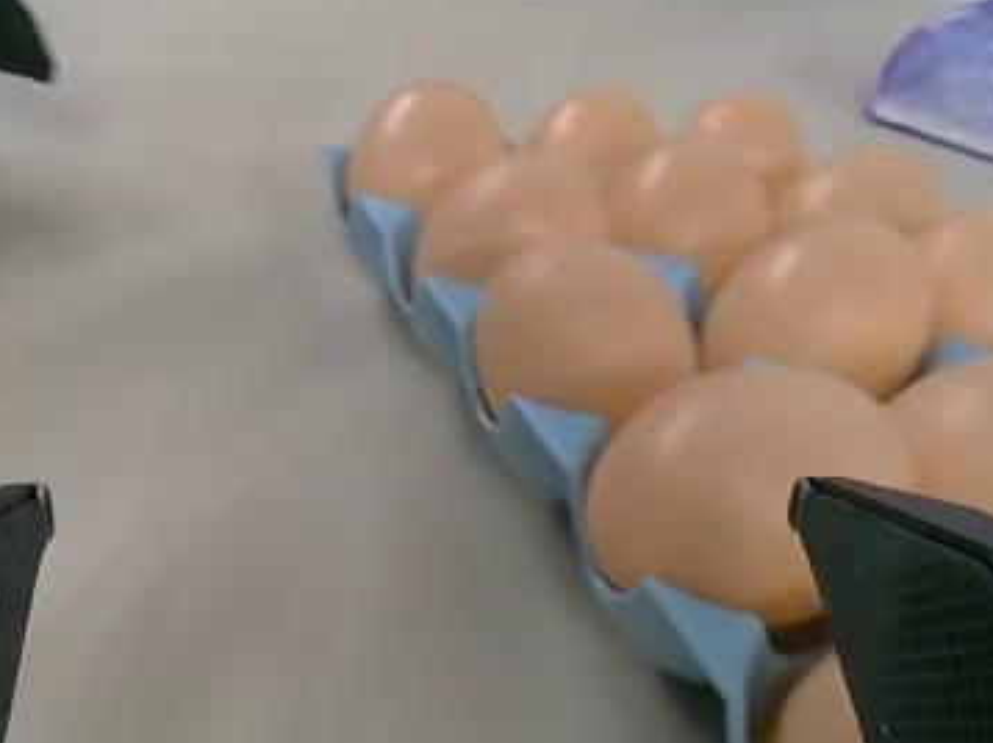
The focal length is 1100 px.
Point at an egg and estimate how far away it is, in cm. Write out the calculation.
Pixel: (836, 295)
Edge pixels: (724, 283), (932, 317)
Size in the image = sqrt((932 - 724)**2 + (317 - 283)**2) = 211 px
Actual size ~ 4.2 cm
Distance = focal length * actual size / size in the image = 1100 * 4.2 / 211 = 21.9 cm
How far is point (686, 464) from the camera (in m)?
0.174
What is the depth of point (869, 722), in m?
0.091
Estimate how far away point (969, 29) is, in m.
0.472
